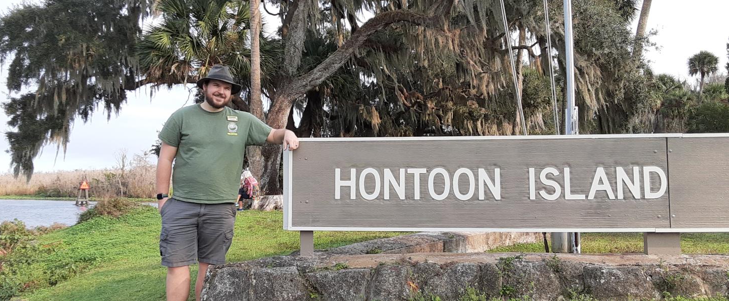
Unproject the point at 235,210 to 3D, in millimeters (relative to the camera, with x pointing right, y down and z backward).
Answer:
(-784, 362, -2710)

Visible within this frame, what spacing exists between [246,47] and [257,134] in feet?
27.3

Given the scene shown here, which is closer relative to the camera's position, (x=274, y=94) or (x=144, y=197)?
(x=274, y=94)

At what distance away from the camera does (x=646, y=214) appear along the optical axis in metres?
2.97

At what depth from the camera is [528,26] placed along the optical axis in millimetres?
10638

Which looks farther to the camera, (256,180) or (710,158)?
(256,180)

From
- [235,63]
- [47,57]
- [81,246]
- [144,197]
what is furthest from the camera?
[144,197]

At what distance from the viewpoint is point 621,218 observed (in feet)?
9.74

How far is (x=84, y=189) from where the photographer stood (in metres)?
16.7

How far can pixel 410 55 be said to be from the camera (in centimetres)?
1188

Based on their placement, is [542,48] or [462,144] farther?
[542,48]

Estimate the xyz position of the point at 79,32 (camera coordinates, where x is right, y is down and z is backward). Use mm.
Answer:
(-7860, -3245, -12326)

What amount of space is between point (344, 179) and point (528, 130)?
1310 cm

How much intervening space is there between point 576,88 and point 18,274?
35.2 ft

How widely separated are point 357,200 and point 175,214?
1.16 meters

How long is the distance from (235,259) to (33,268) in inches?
100

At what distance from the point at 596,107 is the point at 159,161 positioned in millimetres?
10809

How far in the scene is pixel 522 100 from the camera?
44.4 feet

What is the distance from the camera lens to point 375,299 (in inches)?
104

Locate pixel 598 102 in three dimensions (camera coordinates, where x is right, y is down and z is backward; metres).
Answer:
(6.01, -1.24, -11.53)

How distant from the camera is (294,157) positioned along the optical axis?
3.06m

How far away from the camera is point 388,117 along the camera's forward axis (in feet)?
48.6

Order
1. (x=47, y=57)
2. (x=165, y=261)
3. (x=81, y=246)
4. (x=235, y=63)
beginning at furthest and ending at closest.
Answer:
(x=47, y=57) > (x=235, y=63) > (x=81, y=246) > (x=165, y=261)
